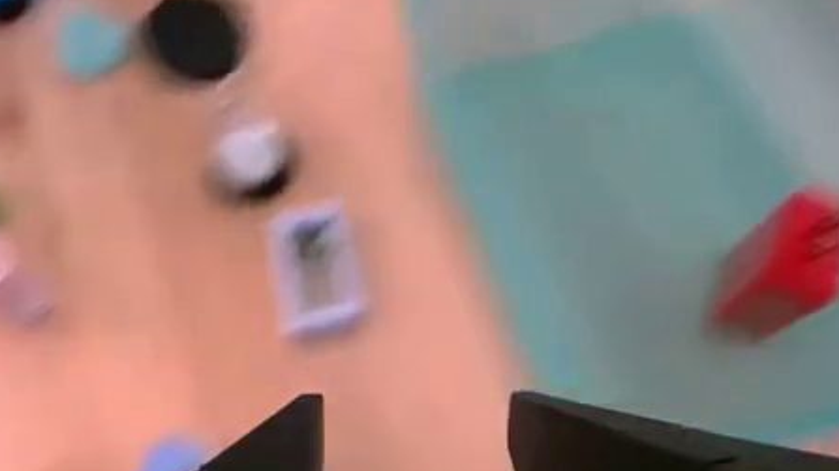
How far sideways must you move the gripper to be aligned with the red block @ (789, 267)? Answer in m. right: 0.157
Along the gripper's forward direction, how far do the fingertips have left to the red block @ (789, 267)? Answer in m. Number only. 0.138
